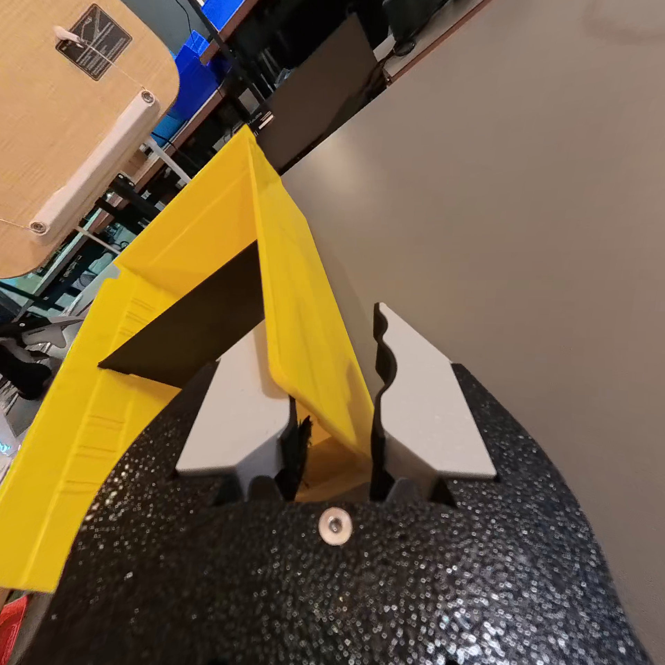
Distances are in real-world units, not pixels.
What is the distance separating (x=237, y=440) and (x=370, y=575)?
0.131 ft

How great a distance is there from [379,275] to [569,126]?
0.496ft

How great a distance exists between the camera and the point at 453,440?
69 millimetres

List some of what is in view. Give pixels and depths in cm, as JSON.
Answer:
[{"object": "grey tabletop", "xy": [504, 215], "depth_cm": 17.8}, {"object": "black divider", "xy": [187, 324], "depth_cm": 21.6}]

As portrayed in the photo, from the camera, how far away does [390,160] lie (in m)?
0.283

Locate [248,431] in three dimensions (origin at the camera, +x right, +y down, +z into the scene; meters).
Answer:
(-0.021, 0.025, 0.071)

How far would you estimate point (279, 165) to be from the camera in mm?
516

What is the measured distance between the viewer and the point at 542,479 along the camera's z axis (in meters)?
0.061

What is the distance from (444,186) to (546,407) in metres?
0.178

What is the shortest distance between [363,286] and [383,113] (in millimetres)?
259

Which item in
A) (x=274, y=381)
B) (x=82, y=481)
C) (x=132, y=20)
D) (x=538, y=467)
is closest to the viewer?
(x=538, y=467)

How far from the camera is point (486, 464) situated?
0.210ft

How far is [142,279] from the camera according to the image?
317 mm

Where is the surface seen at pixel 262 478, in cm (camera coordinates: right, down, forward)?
(-1.5, 3.1, 6.0)

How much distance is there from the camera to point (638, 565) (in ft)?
0.293

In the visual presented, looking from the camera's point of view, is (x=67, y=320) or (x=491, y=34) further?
(x=67, y=320)

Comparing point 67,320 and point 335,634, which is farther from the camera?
point 67,320

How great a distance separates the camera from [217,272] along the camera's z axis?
0.192 metres
